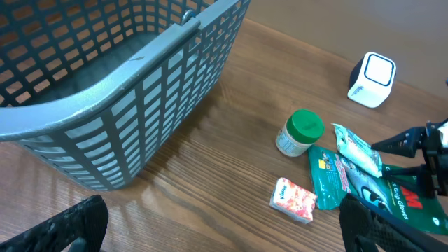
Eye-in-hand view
Q1. sideways + vertical offset from gripper axis to the large grey basket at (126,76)
[centimetres] A rough figure will do.
A1. left by 6 cm, then up by 4 cm

Q2. Estimate the camera's range to the small pink tissue pack. [centimetres] A rough figure will do.
A2. 39 cm

Q3. If I wanted my jaws lined up with the green-lidded jar, how far would I slide sideways, in centimetres? A rough figure will do.
A3. right by 14 cm

Q4. how far ahead along the gripper direction is the large grey basket
[centimetres] A rough figure will do.
A4. 8 cm

Q5. how much do we shift the wrist sideways to center the fingers on the small pink tissue pack
[centimetres] A rough figure will do.
A5. right by 12 cm

